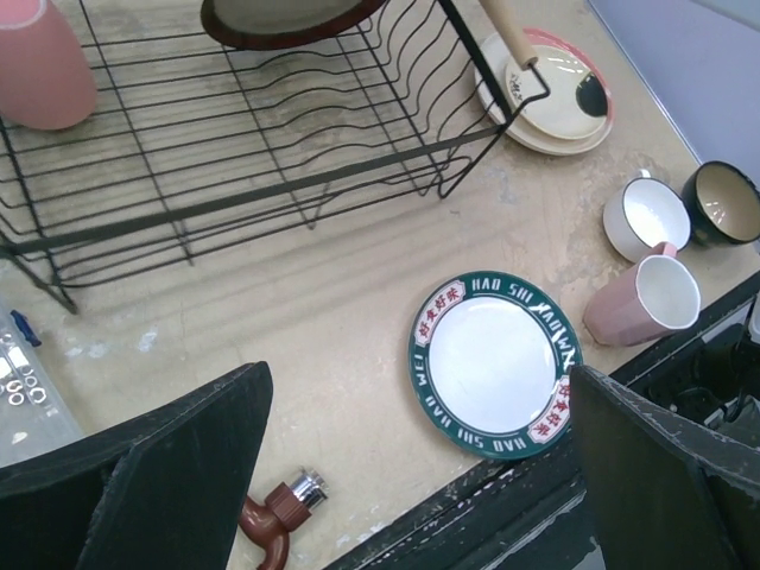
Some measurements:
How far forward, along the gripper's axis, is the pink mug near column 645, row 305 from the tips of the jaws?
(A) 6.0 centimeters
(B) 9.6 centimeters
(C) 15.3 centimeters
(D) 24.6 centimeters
D
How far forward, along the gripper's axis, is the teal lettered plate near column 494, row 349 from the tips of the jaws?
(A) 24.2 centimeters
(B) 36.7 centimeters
A
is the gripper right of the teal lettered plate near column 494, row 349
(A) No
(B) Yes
A
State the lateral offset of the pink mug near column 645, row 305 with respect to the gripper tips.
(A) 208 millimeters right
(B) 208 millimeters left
A
